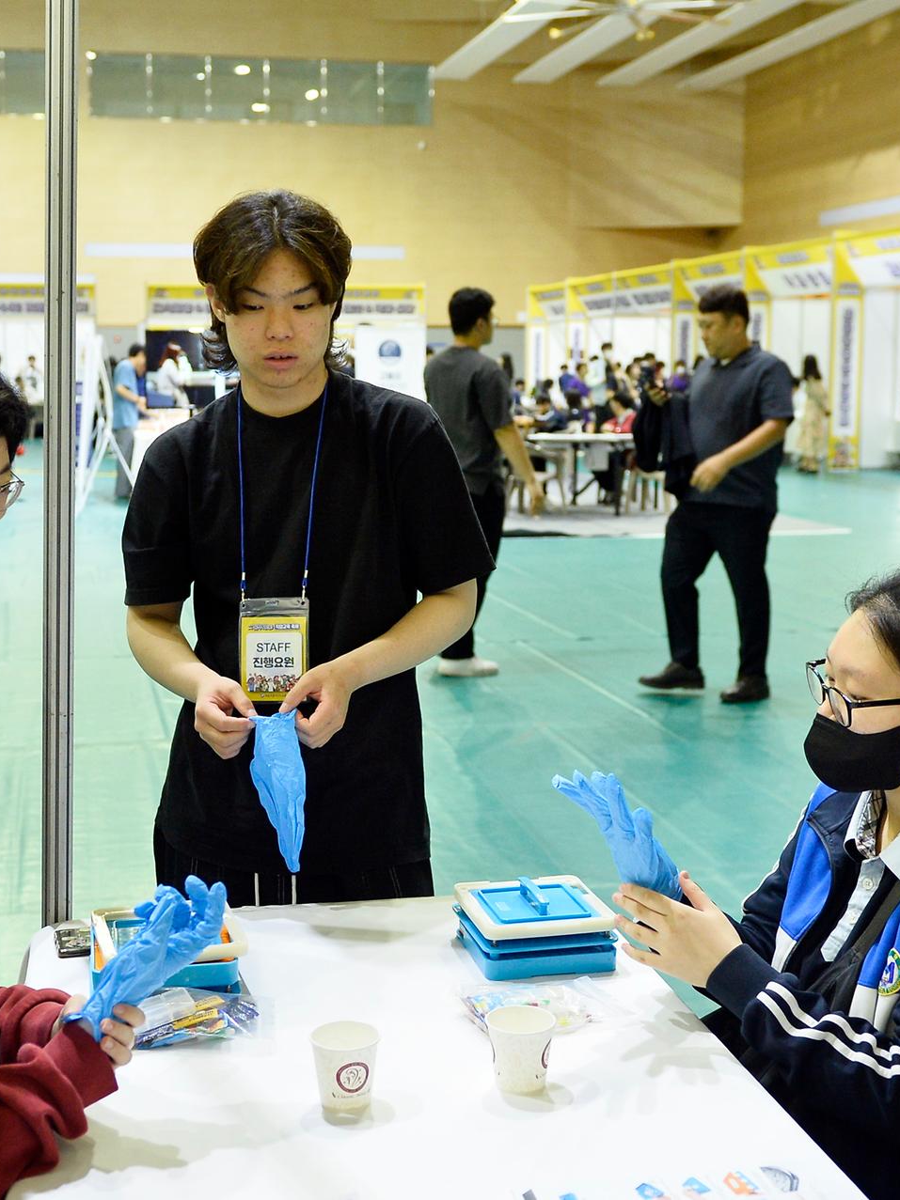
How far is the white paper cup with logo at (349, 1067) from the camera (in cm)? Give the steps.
Endpoints: (344, 1020), (344, 1114)
True size: about 8.6 cm
Size in the image = 1114 - 1020 = 94 px
Focal length: about 1400 px
Distance from the camera = focal length * true size / size in the image = 1400 * 8.6 / 94 = 128.1 cm
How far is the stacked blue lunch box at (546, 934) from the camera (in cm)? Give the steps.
Endpoints: (458, 933), (612, 921)
True size: about 18.0 cm
Size in the image = sqrt((612 - 458)^2 + (933 - 921)^2) = 154 px
Distance from the camera = focal length * true size / size in the image = 1400 * 18.0 / 154 = 163.6 cm
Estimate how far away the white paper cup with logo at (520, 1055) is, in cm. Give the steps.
Endpoints: (520, 1004), (520, 1095)
True size: about 8.5 cm
Size in the image = 1095 - 1004 = 91 px
Distance from the camera = focal length * true size / size in the image = 1400 * 8.5 / 91 = 130.8 cm
